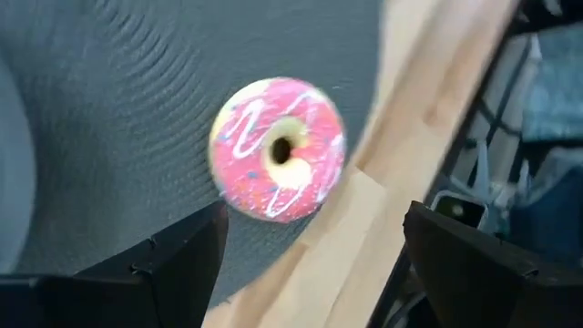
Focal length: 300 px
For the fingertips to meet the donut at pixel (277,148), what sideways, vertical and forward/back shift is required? In the tool frame, the donut at pixel (277,148) is offset from the fingertips by 0.019 metres left, 0.011 metres up and 0.052 metres forward.
